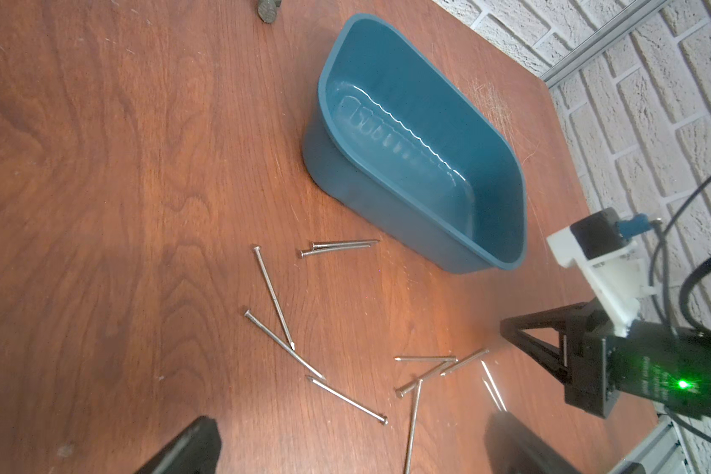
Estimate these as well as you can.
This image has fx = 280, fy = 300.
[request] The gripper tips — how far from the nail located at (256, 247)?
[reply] 5.8 inches
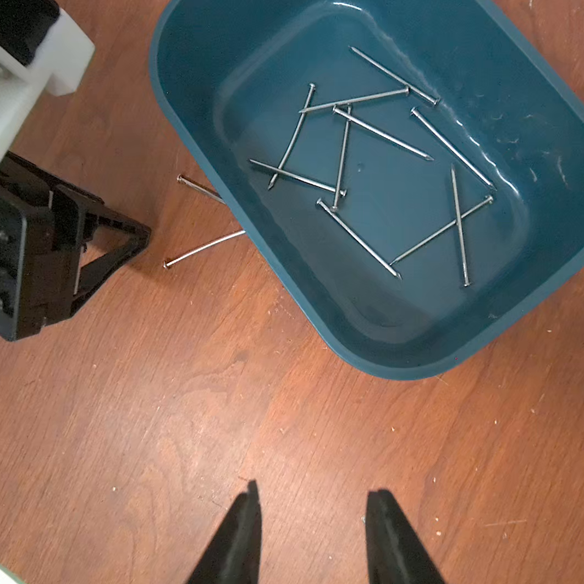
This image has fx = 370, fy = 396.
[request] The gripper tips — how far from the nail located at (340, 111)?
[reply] 9.2 inches
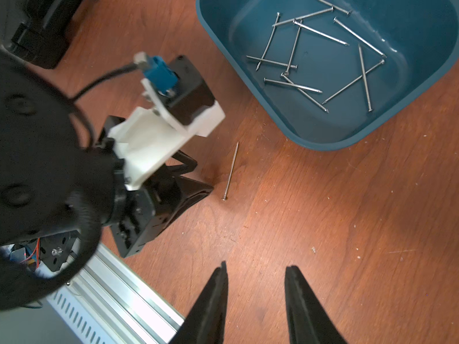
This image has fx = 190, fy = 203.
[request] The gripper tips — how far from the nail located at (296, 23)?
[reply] 10.7 inches
